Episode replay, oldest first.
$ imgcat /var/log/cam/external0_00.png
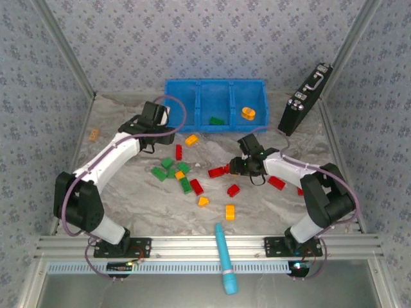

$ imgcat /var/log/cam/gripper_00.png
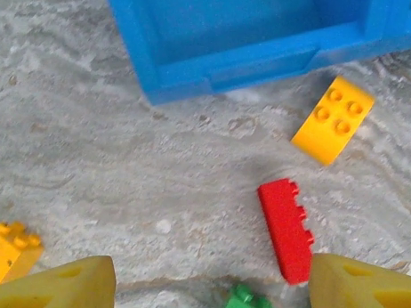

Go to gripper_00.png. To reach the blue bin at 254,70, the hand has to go right.
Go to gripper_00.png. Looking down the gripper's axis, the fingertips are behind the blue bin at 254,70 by 154 millimeters.
